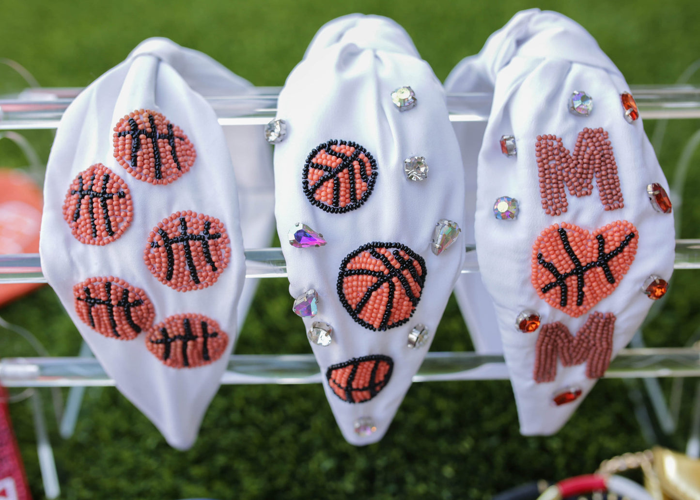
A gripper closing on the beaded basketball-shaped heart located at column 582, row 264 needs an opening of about 3.7 centimeters.
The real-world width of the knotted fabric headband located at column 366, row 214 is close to 5.8 centimeters.
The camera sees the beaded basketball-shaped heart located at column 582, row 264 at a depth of 22.9 centimeters.
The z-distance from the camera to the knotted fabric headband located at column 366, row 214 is 22.0 centimeters.
